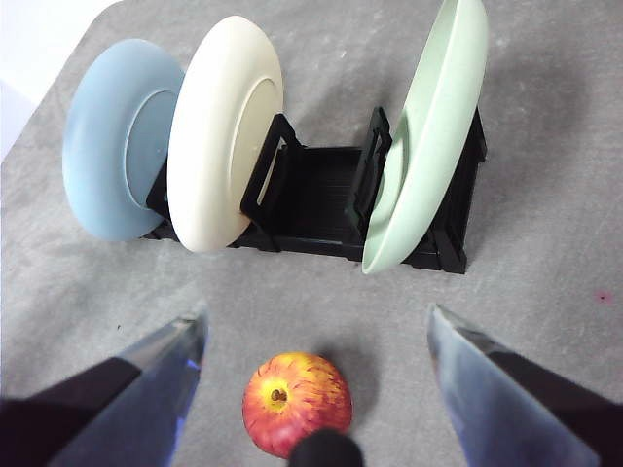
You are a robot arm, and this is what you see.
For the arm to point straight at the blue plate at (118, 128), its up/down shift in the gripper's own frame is 1.7 cm up.
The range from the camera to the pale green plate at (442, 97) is 21.4 cm.
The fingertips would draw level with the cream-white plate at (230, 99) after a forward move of 20.1 cm.
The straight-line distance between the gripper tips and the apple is 17.4 cm.
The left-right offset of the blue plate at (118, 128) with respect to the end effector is 17.4 cm left.
